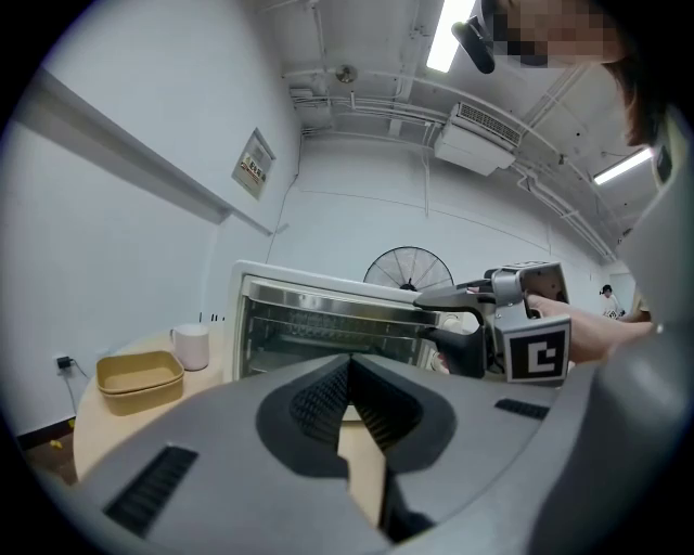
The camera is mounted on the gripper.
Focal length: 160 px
[INFO] depth at the surface at x=468, y=292: 162 millimeters
[INFO] farther from lens, the surface at x=219, y=218 or the surface at x=271, y=301: the surface at x=219, y=218
[INFO] estimated depth of the surface at x=368, y=134: 1762 millimeters
[INFO] sensor-to-surface at x=421, y=177 distance: 1840 millimeters
[INFO] depth reading for the surface at x=478, y=359: 134 millimeters
[INFO] line length the surface at x=468, y=292 to the surface at x=418, y=250: 1236 millimeters
[INFO] estimated depth of the surface at x=418, y=250: 1291 millimeters
